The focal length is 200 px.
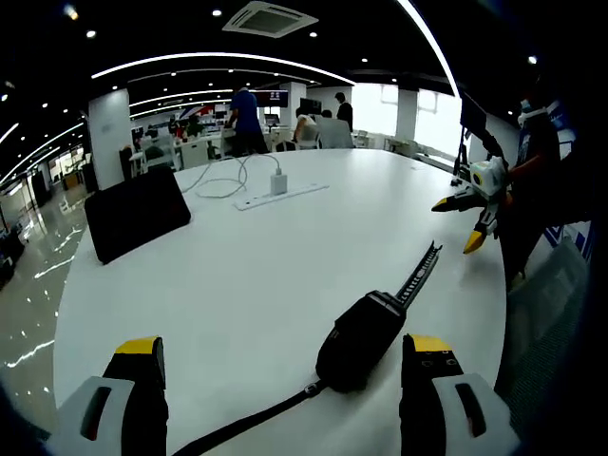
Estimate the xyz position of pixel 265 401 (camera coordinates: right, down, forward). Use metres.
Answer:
(-0.024, 0.144, 0.139)

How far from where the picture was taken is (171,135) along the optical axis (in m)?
2.241

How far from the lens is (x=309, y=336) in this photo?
201 millimetres

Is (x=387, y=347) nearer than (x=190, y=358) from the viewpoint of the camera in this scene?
Yes

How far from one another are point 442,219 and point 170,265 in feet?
2.172

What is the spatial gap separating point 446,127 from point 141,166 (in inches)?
252.81

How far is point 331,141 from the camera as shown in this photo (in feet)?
5.147

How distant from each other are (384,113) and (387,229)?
594.3cm

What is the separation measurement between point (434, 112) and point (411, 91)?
2.792 feet

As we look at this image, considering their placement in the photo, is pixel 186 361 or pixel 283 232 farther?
pixel 283 232

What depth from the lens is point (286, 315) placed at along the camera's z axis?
8.82 inches

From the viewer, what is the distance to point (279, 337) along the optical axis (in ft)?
0.654

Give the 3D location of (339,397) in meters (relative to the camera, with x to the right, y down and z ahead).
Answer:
(0.044, 0.145, 0.142)

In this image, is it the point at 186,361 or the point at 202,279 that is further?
the point at 202,279

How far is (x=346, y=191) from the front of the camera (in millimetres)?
581

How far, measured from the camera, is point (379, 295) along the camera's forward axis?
0.145 meters

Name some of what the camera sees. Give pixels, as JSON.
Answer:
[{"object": "ceiling air-conditioning vent", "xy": [271, 16]}]

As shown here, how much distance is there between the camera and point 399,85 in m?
3.704
